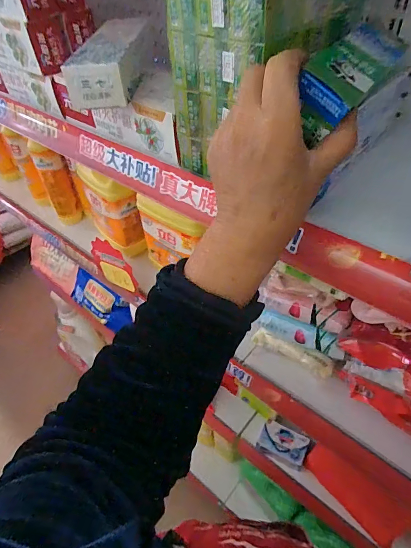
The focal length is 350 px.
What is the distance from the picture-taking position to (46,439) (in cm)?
27.2

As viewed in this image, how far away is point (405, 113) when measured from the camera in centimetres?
46.8

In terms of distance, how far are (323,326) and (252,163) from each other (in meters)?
0.34

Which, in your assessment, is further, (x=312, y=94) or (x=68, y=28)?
(x=68, y=28)

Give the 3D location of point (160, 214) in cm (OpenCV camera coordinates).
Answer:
(-7.5, -10.0, 58.8)

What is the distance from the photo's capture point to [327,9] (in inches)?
11.65

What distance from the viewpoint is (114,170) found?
0.45 m

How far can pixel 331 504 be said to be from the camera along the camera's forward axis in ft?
2.25

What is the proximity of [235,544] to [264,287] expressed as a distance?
0.32m

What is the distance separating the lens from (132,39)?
418mm

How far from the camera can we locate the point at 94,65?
352 millimetres

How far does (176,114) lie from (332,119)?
0.18 metres

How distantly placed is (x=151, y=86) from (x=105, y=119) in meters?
0.07

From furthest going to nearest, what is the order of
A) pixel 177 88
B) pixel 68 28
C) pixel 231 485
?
pixel 231 485 > pixel 68 28 > pixel 177 88

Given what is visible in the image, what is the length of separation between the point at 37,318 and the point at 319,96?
194.9 centimetres

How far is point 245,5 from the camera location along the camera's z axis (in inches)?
9.84

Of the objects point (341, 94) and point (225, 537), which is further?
point (225, 537)

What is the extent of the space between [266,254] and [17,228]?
1.84m

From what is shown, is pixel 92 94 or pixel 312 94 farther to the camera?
pixel 92 94

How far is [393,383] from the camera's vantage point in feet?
1.51

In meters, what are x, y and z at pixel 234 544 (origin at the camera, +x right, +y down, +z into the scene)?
(0.028, 0.265, 0.348)

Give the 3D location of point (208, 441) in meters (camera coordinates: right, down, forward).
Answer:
(0.010, 0.533, 1.127)

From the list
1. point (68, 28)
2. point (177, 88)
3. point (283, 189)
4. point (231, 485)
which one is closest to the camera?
point (283, 189)
